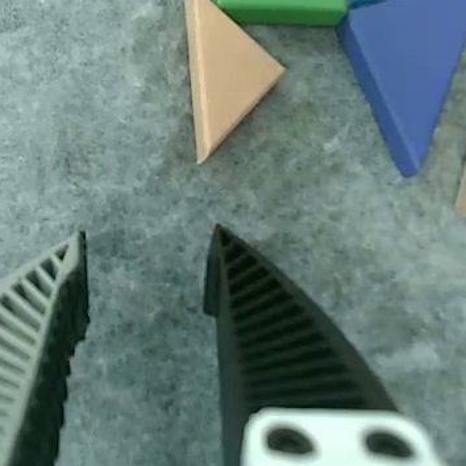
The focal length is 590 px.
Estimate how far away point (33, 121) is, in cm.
15.4
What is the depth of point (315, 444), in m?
0.073
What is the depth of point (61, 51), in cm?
16.0
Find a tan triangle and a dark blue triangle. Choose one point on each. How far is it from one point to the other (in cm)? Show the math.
Tan triangle: at (234, 71), depth ≈ 15.3 cm
Dark blue triangle: at (400, 41), depth ≈ 16.2 cm
Offset across the image ≈ 4.7 cm
Depth offset = 16.2 - 15.3 = 0.9 cm
Distance = √(offset across the image² + depth offset²) = √(4.7² + 0.9²) = 4.8 cm
